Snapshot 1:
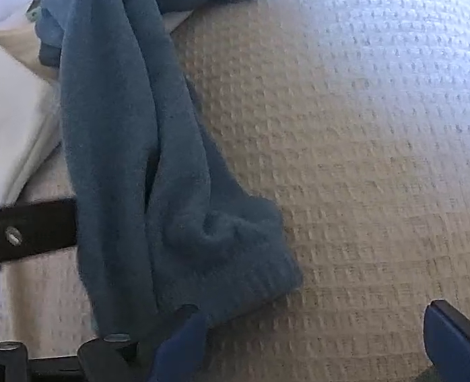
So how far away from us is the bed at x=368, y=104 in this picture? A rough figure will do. 10 inches
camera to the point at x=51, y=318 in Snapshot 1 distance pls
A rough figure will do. 12 inches
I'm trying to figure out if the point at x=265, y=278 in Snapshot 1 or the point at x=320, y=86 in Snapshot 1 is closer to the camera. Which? the point at x=265, y=278 in Snapshot 1
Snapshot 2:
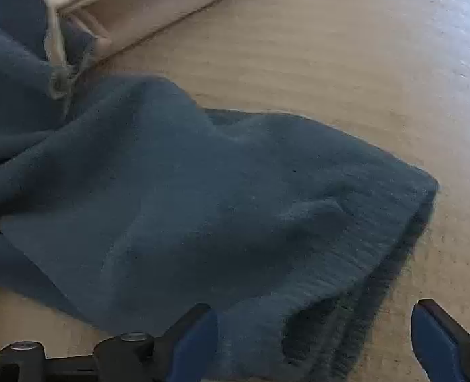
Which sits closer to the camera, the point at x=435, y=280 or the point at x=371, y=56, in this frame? the point at x=435, y=280
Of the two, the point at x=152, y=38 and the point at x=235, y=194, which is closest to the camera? the point at x=235, y=194
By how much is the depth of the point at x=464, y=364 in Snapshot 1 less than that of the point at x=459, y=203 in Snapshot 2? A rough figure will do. 5 inches
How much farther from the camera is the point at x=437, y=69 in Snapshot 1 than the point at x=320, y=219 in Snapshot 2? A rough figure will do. 2 inches
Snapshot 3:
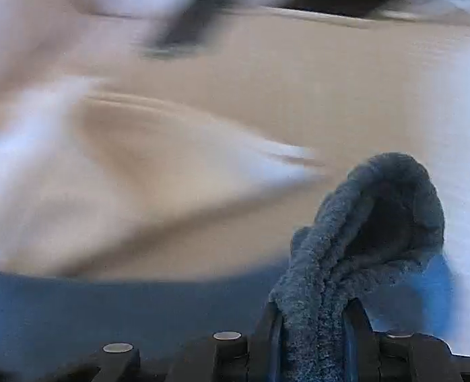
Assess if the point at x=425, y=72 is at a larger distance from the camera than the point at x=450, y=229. yep
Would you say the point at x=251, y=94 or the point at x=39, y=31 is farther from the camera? the point at x=39, y=31
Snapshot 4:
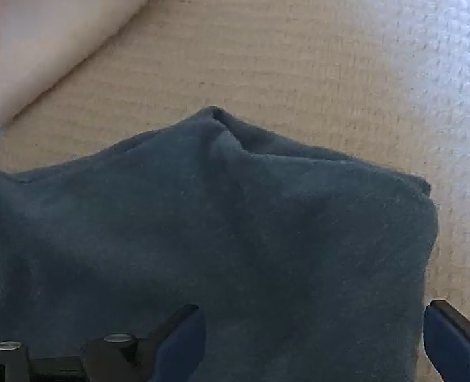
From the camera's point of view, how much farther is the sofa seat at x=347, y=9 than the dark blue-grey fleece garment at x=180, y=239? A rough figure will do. 3 inches
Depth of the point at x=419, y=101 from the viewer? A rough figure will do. 9 inches
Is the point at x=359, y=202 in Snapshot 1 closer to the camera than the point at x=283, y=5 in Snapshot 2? yep
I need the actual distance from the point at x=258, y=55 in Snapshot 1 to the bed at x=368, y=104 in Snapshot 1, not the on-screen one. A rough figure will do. 3 inches
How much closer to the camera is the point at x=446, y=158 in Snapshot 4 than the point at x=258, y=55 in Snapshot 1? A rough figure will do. 3 inches
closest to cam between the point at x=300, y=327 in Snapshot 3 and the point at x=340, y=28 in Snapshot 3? the point at x=300, y=327 in Snapshot 3
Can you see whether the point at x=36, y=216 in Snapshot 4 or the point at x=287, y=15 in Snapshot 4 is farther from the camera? the point at x=287, y=15 in Snapshot 4
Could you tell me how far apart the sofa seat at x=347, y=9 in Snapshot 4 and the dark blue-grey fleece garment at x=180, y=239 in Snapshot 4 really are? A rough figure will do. 7 inches
